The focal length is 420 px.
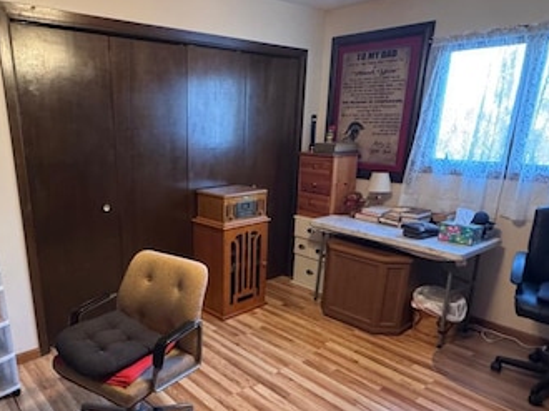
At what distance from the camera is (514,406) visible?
242cm

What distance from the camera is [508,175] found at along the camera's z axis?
316 centimetres

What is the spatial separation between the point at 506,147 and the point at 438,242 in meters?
0.78

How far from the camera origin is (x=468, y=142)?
3.30 meters

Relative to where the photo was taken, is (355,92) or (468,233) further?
(355,92)

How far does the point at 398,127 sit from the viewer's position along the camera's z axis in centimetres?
365

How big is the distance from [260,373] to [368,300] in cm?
106

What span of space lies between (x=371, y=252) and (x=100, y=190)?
1959 millimetres

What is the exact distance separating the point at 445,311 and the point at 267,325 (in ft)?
4.05

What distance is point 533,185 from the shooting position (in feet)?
10.1

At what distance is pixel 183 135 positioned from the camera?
10.3 ft

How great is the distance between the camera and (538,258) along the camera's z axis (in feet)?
9.23

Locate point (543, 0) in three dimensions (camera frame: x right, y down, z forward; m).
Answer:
(1.57, -1.19, 3.02)

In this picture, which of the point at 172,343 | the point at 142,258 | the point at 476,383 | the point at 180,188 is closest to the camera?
the point at 172,343

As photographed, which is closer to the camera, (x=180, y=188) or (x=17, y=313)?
(x=17, y=313)

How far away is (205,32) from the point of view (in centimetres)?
312

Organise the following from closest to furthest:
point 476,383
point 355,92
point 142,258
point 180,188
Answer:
point 142,258, point 476,383, point 180,188, point 355,92

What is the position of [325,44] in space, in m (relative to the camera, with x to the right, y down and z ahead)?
(0.39, -1.39, 4.06)

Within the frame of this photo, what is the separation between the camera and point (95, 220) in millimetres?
2673

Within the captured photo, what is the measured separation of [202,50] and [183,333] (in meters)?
2.19

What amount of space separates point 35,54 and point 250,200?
1.74m

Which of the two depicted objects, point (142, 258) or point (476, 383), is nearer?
point (142, 258)

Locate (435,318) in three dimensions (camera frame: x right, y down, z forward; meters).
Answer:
(1.09, 0.82, 3.06)
